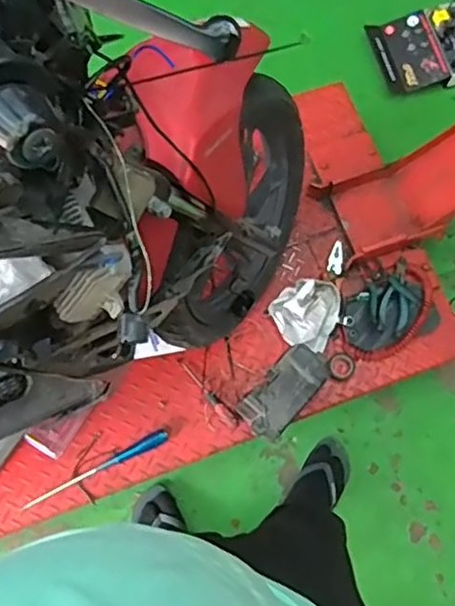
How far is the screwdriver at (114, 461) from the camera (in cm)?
117.6
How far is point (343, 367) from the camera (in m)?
1.26
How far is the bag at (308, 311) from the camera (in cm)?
127.0
